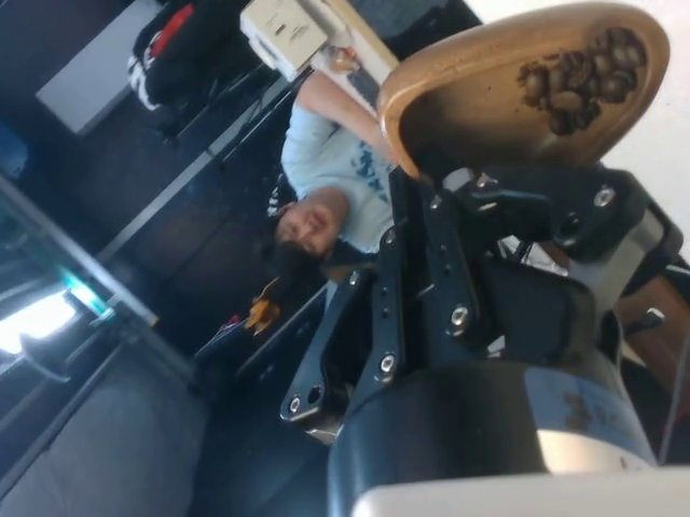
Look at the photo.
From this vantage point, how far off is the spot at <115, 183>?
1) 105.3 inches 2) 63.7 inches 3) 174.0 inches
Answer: 3)
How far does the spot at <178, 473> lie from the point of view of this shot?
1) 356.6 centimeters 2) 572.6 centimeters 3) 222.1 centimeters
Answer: 1)
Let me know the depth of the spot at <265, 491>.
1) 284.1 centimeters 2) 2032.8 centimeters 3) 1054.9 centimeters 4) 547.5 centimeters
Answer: 1)
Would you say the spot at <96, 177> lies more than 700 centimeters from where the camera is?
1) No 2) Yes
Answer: 1)
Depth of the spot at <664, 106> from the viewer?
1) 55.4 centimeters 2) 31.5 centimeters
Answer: 1)
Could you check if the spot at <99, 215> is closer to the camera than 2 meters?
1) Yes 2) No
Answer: 2)
